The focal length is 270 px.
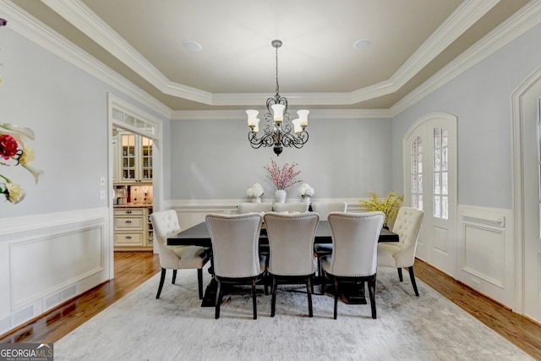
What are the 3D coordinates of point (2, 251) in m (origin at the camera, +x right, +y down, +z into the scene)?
(-2.15, 0.57, 2.15)

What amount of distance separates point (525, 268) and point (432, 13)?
2472 millimetres

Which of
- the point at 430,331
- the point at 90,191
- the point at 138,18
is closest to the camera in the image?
the point at 430,331

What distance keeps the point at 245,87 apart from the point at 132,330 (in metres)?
3.63

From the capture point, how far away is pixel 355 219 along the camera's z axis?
2.28 meters

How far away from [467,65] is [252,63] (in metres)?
2.54

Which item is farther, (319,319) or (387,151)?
(387,151)

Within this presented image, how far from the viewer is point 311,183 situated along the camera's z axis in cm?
514

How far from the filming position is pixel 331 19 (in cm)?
265

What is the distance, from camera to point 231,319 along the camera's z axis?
2.42m

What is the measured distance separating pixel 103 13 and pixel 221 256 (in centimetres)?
252

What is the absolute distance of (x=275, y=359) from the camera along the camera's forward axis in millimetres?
1878

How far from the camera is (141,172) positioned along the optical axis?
5.26m

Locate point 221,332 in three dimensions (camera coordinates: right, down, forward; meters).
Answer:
(-0.40, 1.26, 2.22)

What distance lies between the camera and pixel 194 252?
9.48 feet

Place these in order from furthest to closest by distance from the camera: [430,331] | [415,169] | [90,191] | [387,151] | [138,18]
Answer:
[387,151], [415,169], [90,191], [138,18], [430,331]

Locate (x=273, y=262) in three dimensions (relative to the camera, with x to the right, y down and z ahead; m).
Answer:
(0.03, 0.75, 2.44)

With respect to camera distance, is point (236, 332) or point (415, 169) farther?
point (415, 169)

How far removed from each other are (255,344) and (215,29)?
2975mm

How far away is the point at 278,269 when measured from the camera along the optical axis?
2438 mm

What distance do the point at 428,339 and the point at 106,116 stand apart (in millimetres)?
4069

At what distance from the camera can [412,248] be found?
9.29ft

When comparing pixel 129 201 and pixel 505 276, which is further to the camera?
pixel 129 201
